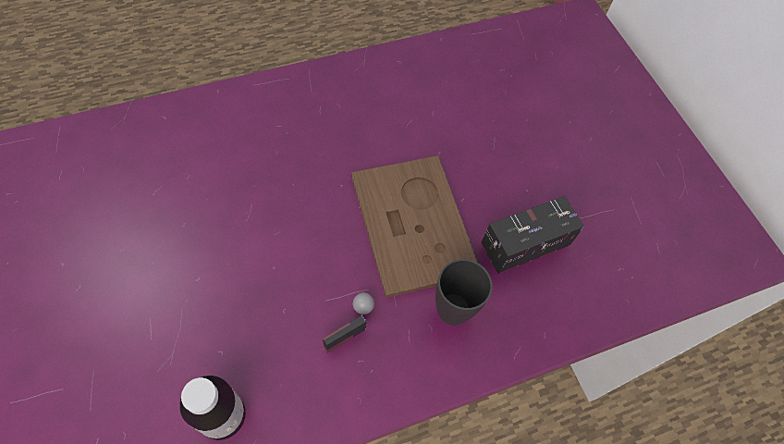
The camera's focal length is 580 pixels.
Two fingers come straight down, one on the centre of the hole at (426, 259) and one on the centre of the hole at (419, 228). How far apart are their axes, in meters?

0.043 metres.

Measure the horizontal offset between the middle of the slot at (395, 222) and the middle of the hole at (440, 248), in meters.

0.064 metres.

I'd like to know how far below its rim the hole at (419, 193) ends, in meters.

0.005 metres.

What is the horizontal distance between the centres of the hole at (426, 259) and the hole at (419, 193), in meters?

0.095 metres.

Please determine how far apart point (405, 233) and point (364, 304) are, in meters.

0.114 metres.

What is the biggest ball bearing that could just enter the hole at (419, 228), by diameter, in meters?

0.012 metres.

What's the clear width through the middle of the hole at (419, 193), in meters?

0.049 metres.

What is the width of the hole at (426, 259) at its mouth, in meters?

0.011 metres.

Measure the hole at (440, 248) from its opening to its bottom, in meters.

0.004 metres.

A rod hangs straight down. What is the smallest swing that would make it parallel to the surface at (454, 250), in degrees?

90 deg.

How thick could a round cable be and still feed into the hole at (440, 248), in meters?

0.014 metres.

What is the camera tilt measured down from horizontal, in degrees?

62 deg.

